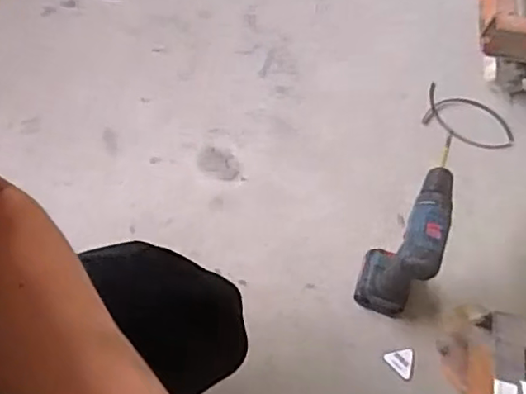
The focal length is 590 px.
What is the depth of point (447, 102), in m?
1.05
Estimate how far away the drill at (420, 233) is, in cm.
81.9
